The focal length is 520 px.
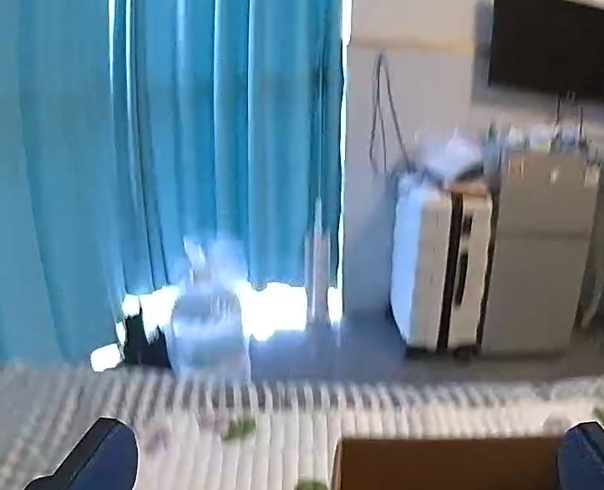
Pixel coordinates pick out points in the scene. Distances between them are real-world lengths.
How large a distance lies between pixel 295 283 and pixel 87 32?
1.329 metres

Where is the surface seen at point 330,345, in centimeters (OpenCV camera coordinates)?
(11.0, 39.5, 199.6)

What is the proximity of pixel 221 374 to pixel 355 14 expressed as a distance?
140.8 centimetres

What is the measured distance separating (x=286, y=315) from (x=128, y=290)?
0.686 meters

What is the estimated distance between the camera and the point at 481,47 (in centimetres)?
183.2

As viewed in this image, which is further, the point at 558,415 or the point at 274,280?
the point at 274,280

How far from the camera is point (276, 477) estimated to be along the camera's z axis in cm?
43.2

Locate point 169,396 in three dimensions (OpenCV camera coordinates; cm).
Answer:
(-14.5, 16.1, 52.4)

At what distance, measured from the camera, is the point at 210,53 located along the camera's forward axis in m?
1.937

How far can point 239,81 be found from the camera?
77.55 inches

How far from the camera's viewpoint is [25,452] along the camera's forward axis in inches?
16.00

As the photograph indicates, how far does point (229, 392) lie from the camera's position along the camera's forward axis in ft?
1.783

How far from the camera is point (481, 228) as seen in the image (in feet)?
5.447

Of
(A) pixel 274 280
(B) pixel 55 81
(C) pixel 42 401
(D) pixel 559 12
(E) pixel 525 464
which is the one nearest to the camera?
(E) pixel 525 464

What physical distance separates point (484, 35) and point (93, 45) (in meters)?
1.470

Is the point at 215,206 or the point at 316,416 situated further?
the point at 215,206

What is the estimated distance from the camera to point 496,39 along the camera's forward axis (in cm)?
176.7

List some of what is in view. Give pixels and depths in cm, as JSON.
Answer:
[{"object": "brown cardboard box", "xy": [434, 462], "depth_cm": 36.4}, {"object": "small fridge", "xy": [543, 265], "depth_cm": 171.2}, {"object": "white suitcase", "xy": [439, 275], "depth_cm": 172.3}]
